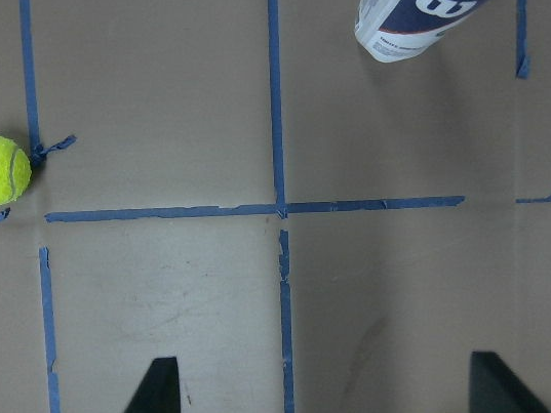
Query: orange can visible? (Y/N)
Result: N
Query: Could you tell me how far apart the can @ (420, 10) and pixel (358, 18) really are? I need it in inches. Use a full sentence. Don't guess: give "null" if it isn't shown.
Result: Measured point to point, the can @ (420, 10) and pixel (358, 18) are 4.8 inches apart.
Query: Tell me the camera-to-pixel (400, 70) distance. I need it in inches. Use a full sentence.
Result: From the viewpoint of this photo, pixel (400, 70) is 18.3 inches away.
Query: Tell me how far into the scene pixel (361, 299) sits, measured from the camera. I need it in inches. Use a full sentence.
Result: The range from the camera to pixel (361, 299) is 19.2 inches.
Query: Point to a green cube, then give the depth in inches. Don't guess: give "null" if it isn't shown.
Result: null
